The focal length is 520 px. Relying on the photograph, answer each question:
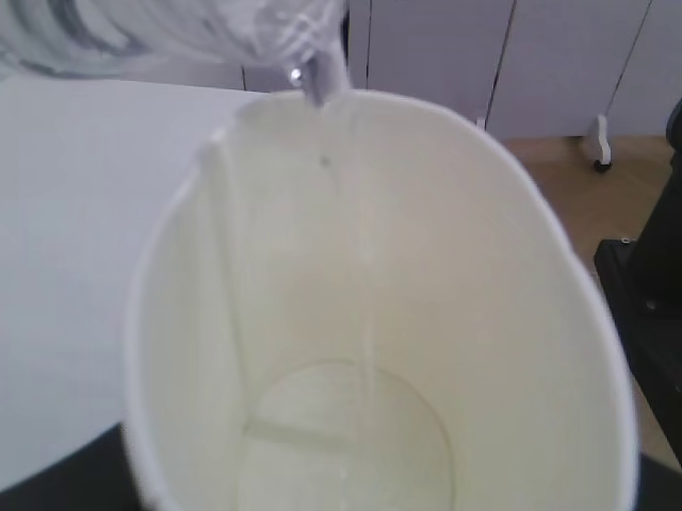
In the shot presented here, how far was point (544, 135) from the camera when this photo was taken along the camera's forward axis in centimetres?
182.6

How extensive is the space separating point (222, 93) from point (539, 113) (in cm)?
136.3

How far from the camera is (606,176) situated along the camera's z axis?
1.784 m

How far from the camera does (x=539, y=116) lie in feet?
5.770

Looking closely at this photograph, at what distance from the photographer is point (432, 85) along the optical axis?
1601 millimetres

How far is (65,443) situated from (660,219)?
1.358ft

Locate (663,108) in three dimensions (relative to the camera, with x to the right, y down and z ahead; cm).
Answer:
(109.3, -44.2, 179.9)

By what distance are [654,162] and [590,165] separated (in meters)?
0.228

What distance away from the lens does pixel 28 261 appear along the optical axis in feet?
1.504

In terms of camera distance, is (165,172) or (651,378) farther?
(165,172)

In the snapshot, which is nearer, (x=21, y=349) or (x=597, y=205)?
(x=21, y=349)

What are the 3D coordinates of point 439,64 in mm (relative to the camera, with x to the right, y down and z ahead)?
(288, -512, 1552)

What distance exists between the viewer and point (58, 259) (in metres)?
0.461

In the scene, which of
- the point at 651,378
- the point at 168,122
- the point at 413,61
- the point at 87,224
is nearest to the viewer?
the point at 651,378

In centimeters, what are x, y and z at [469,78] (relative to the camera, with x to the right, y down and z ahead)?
(38.8, -48.6, 159.9)

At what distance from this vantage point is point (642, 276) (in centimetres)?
36.9

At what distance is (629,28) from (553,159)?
45.9 cm

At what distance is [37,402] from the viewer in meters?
0.362

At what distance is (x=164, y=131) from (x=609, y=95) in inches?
62.67

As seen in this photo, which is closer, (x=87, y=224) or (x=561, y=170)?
(x=87, y=224)

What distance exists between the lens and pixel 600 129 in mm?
1785

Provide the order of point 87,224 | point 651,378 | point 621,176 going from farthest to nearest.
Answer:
1. point 621,176
2. point 87,224
3. point 651,378

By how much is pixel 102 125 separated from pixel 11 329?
296 millimetres
